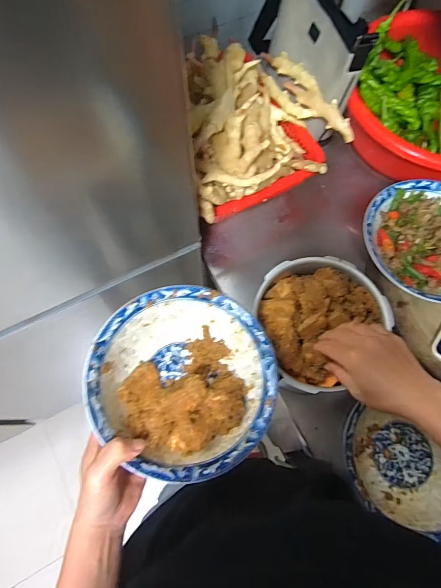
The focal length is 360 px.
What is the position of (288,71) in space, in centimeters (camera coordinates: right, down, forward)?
(13.0, -42.4, 66.4)

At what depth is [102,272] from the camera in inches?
51.15

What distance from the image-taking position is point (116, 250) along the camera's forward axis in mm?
1290

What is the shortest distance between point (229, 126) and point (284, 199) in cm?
21.1

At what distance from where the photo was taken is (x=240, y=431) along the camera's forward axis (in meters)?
0.41

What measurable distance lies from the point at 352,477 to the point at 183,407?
0.932 ft

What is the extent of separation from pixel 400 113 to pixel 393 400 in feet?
1.91

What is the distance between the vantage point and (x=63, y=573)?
0.35 m

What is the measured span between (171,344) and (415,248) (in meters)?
0.41

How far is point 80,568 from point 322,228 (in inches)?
24.45

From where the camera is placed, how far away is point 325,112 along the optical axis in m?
0.61

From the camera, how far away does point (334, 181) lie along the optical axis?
73.1 centimetres

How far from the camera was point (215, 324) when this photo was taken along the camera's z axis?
0.47 metres

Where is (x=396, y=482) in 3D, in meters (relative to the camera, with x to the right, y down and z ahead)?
(0.266, 0.285, 0.545)

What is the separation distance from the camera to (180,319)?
1.524 feet

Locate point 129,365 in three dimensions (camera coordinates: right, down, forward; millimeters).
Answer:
(-109, 85, 439)

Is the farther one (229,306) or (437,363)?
(437,363)

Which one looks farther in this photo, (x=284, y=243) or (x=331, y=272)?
(x=284, y=243)

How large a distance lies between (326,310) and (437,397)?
191 mm

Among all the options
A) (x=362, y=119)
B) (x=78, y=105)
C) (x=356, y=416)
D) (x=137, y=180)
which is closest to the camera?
(x=356, y=416)

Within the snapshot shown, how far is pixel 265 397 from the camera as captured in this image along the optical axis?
1.382 ft

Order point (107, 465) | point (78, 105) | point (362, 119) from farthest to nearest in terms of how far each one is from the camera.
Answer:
1. point (78, 105)
2. point (362, 119)
3. point (107, 465)

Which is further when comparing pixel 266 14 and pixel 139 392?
pixel 266 14
